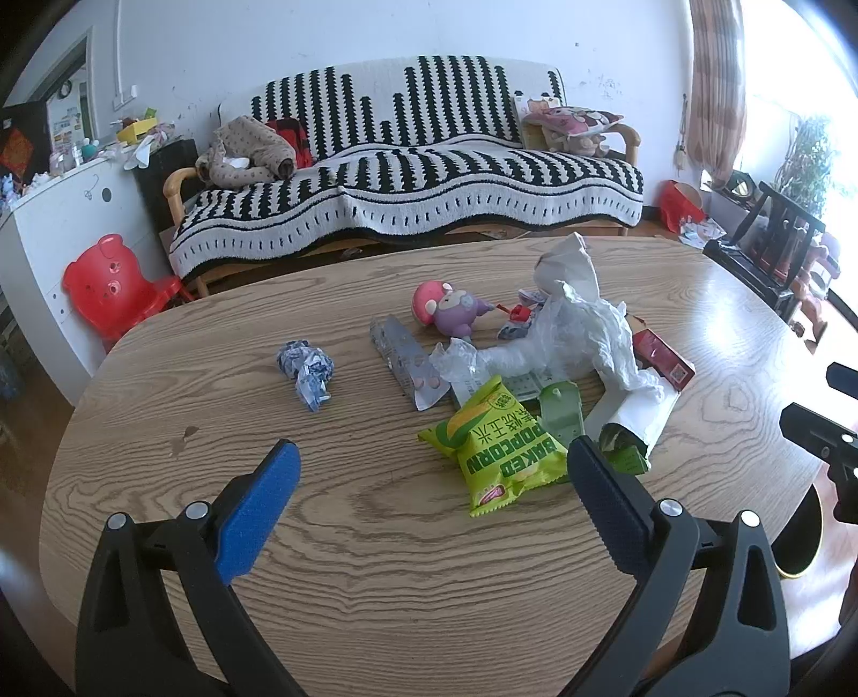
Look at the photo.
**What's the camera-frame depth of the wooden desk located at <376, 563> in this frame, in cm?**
17.8 cm

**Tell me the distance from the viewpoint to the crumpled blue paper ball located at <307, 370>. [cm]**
26.6 cm

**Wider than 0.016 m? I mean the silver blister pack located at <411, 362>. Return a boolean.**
true

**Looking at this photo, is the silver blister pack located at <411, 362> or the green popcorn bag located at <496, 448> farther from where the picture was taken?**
the silver blister pack

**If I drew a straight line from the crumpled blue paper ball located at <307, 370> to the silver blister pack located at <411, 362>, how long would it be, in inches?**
3.6 in

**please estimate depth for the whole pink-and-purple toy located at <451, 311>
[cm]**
31.6 cm

